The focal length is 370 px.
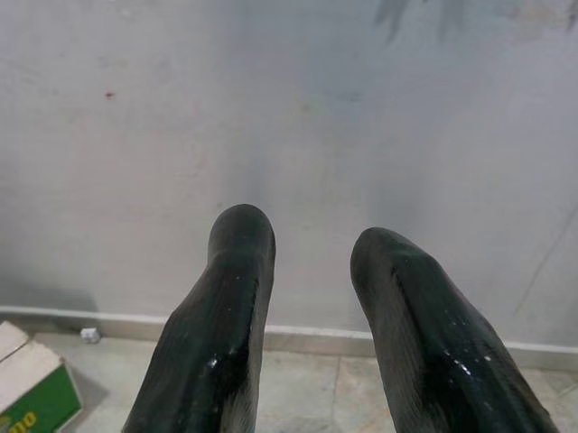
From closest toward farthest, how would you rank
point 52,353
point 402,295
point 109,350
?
point 402,295 < point 52,353 < point 109,350

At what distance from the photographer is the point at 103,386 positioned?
33.27 inches

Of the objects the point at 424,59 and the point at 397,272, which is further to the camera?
the point at 424,59

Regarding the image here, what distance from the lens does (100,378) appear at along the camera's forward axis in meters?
0.858

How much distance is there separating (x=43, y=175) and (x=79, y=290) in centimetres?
28.2

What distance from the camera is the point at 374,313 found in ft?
0.279

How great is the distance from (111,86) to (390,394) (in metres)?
0.661

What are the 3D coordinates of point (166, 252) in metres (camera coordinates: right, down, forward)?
(-0.272, 0.079, 0.802)

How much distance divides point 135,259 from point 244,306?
0.830m

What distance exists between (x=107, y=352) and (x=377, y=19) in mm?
939

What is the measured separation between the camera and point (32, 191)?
2.552 ft

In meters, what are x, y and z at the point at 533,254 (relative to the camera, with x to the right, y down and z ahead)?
(0.532, 0.084, 0.794)

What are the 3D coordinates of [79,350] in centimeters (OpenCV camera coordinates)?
(-52.5, 33.5, 90.7)

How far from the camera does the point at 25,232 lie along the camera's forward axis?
80.8 cm

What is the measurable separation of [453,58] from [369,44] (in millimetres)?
134

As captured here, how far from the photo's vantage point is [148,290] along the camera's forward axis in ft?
2.812

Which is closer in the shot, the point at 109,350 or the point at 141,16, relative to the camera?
the point at 141,16

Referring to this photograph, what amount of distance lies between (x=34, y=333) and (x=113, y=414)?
323mm

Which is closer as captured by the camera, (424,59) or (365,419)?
(424,59)

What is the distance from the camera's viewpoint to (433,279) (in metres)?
0.069

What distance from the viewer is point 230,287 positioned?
0.213 feet

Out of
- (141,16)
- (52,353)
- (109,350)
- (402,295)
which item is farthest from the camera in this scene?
(109,350)

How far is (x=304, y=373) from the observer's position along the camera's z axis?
910mm
